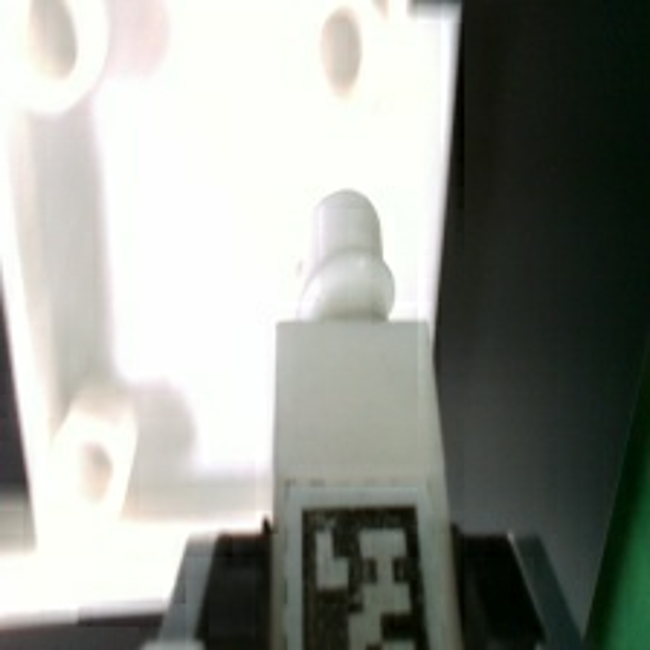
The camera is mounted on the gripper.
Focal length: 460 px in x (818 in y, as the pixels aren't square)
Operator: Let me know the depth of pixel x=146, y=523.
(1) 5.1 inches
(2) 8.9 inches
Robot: 2
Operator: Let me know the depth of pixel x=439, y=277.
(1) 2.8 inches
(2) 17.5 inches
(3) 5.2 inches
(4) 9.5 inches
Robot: 4
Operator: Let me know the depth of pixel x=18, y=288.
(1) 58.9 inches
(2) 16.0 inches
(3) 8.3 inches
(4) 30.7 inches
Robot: 3
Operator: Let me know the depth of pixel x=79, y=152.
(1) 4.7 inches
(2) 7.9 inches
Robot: 2
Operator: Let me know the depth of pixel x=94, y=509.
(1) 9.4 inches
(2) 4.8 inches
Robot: 1
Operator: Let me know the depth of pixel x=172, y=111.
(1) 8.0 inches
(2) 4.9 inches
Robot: 1
